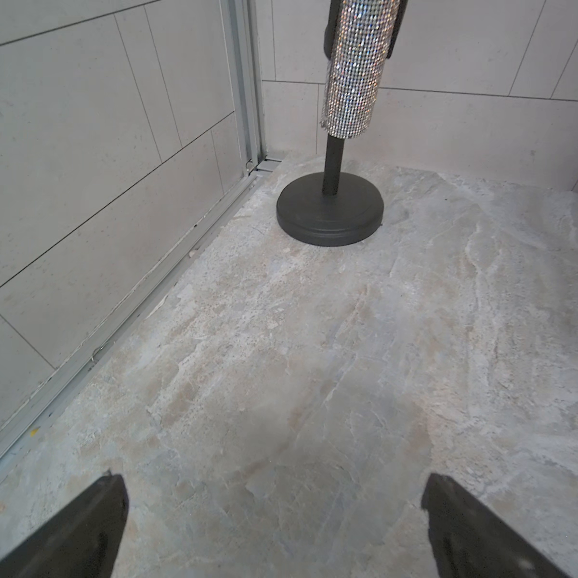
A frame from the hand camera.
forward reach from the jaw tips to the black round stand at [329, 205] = 27.3 cm.
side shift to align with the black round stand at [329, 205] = 5.1 cm to the right.
